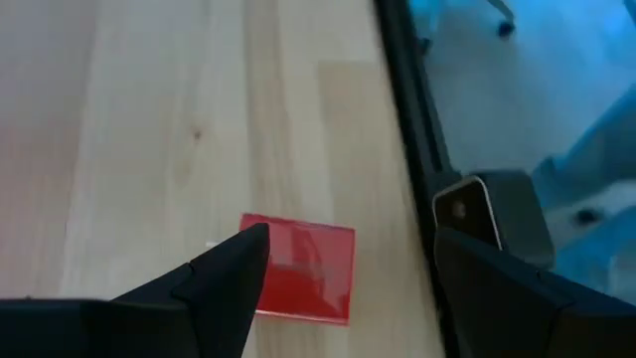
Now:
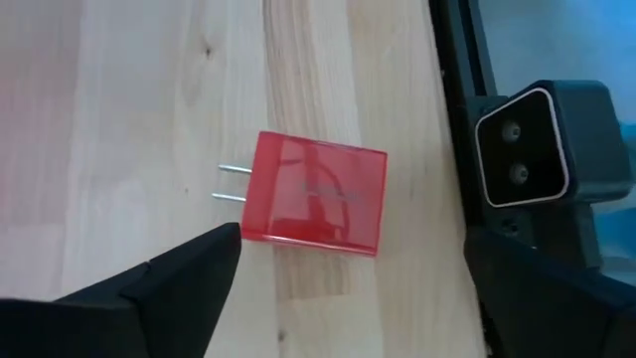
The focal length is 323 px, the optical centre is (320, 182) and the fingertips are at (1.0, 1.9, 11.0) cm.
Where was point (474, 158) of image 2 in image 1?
[433, 226]
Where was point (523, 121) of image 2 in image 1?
[467, 203]
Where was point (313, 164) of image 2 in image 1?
[291, 242]
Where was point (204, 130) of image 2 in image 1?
[192, 209]
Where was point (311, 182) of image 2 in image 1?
[290, 259]
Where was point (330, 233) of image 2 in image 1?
[308, 305]
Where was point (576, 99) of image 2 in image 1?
[506, 189]
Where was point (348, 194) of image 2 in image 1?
[322, 268]
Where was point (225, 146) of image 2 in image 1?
[212, 223]
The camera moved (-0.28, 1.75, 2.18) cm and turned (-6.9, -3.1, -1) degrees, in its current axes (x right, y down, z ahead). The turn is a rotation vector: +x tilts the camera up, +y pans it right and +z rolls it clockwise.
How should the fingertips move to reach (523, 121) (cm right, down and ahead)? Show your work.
Match in image 1: (467, 203)
Lens distortion: small
Corrected for the turn = (467, 203) rotated by (6.9, 3.1, 1) degrees = (488, 167)
Shift in y = 167 - 121 = 46 px
Pixels from centre = 167 - 182 = -15 px
Depth = (focal length * move down - pixels from centre * move ahead) / shift = (323 * 1.75 - (-15) * 2.18) / 46 = (565.25 - (-32.7)) / 46 = 597.95 / 46 = 13.0 cm
Right of the camera = (x - centre x) * depth / focal length = (523 - 320) * 13.0 / 323 = 8.2 cm
Down from the camera = (y - centre y) * depth / focal length = (121 - 182) * 13.0 / 323 = -2.5 cm
From the fingertips = (right, down, depth) - fingertips = (8.2, -2.5, 13.0) - (1.0, 1.9, 11.0) = (7.2, -4.4, 2.0) cm
Between the fingers? no
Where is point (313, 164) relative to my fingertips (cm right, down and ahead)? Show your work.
Match in image 1: (291, 242)
Lens distortion: small
Corrected for the turn = (291, 242) rotated by (6.9, 3.1, 1) degrees = (308, 202)
Shift in y = 202 - 164 = 38 px
Pixels from centre = 202 - 182 = 20 px
Depth = (focal length * move down - pixels from centre * move ahead) / shift = (323 * 1.75 - 20 * 2.18) / 38 = (565.25 - 43.6) / 38 = 521.65 / 38 = 13.7 cm
Right of the camera = (x - centre x) * depth / focal length = (313 - 320) * 13.7 / 323 = -0.3 cm
Down from the camera = (y - centre y) * depth / focal length = (164 - 182) * 13.7 / 323 = -0.8 cm
From the fingertips = (right, down, depth) - fingertips = (-0.3, -0.8, 13.7) - (1.0, 1.9, 11.0) = (-1.3, -2.7, 2.7) cm
Between the fingers? no
